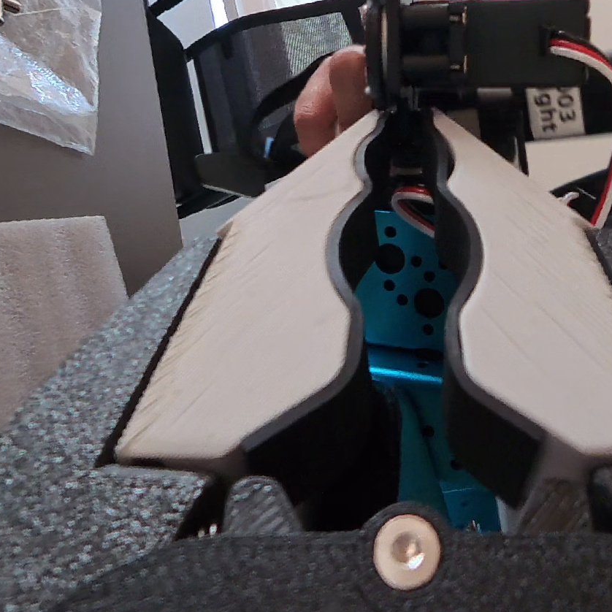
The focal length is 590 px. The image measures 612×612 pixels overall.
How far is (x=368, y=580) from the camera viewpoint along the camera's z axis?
0.185 feet

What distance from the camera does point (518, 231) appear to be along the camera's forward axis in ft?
0.293

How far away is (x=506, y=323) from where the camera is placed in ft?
0.254

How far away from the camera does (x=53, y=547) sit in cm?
6.7

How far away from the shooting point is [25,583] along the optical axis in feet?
0.215

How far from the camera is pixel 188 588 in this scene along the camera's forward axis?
59mm

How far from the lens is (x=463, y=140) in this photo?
0.110 meters

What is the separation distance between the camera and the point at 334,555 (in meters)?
0.058

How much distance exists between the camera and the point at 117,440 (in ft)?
0.245
